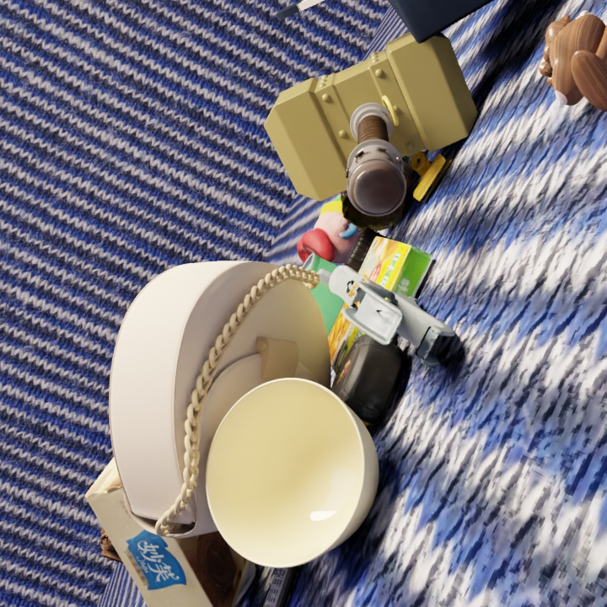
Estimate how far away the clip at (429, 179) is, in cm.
77.0
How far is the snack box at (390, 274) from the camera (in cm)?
71.6
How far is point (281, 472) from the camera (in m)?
0.484
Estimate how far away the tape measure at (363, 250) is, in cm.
82.9
